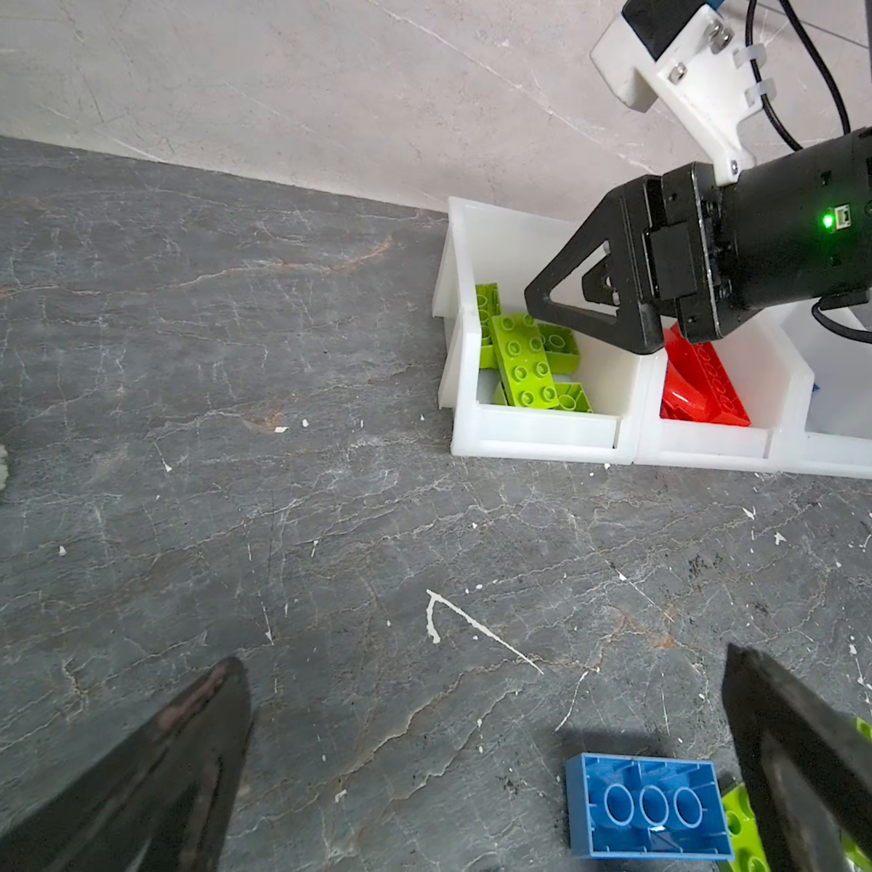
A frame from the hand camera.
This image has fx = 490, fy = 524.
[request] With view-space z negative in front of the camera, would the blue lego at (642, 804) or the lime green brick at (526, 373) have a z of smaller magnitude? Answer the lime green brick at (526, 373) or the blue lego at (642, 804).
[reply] the blue lego
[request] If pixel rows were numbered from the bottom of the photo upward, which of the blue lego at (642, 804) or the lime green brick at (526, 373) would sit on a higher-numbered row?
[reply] the lime green brick
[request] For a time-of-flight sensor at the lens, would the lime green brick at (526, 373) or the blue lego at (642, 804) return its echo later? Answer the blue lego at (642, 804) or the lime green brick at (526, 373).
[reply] the lime green brick
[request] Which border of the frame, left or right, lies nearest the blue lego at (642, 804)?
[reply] right
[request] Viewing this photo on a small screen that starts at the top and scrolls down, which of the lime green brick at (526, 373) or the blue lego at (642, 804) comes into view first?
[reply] the lime green brick
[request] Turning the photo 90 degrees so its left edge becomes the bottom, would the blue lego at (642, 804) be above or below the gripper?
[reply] above
